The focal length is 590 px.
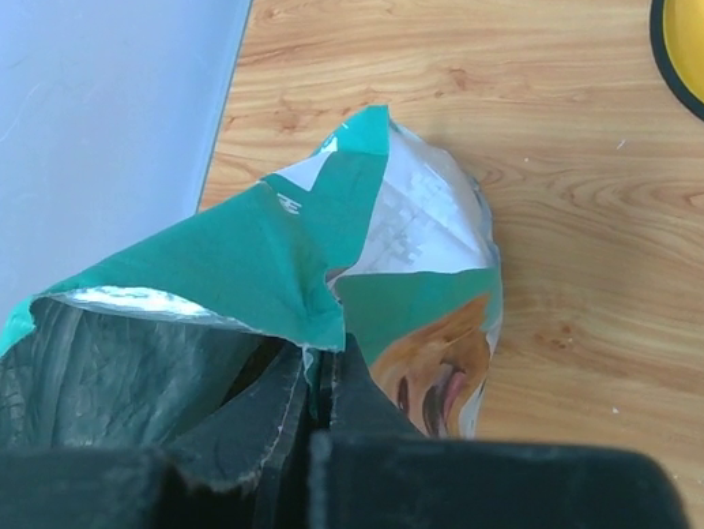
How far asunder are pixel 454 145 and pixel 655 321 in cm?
20.1

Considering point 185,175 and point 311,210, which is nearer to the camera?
point 311,210

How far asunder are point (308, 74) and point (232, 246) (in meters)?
0.491

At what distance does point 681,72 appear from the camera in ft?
1.232

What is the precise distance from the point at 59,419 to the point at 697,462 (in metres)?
0.345

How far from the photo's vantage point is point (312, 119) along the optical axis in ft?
1.872

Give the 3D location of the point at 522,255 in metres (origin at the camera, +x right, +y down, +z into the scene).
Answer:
(0.121, -0.006, 0.420)

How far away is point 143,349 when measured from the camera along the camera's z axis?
0.127 m

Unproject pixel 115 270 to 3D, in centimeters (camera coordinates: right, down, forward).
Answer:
(-4.5, 0.1, 11.0)

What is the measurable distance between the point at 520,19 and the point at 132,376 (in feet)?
1.429

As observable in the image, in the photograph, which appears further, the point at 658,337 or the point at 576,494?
the point at 658,337

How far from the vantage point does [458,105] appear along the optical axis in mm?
478

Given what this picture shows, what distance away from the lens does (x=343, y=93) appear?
0.553 m

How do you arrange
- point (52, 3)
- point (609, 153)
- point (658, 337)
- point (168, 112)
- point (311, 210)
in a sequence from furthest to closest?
point (168, 112) → point (52, 3) → point (609, 153) → point (658, 337) → point (311, 210)

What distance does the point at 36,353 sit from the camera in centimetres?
11.0

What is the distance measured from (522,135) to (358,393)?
1.248 ft

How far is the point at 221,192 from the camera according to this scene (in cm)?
63.0

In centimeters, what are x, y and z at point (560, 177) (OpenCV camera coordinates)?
(14.6, -6.1, 41.5)

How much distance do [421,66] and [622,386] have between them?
305 mm

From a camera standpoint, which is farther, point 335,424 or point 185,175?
point 185,175

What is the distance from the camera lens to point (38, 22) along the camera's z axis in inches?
22.13

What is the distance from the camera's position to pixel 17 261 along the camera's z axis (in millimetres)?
577

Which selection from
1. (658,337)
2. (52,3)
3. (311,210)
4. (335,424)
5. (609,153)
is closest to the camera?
(335,424)
